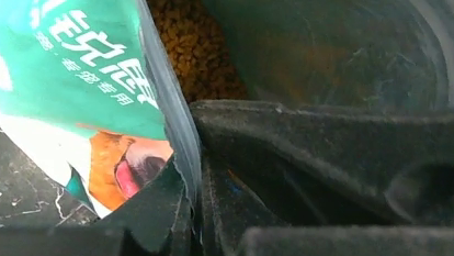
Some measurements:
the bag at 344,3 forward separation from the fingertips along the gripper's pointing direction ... 3.1 cm
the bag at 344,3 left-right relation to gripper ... right
